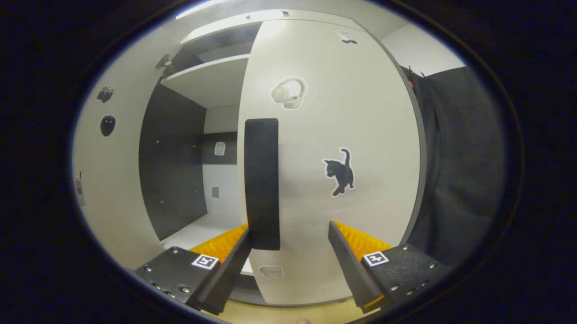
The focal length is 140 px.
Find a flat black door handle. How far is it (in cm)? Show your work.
Location: (261, 180)
Endpoints: (244, 184), (278, 184)
Size in the image = 278 - 244 = 34 px
True size ≈ 3.0 cm
Depth = focal length × true size / size in the image = 140 × 3.0 / 34 = 12.4 cm
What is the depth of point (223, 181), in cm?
44.1
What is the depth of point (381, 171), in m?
0.15
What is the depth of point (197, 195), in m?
0.39
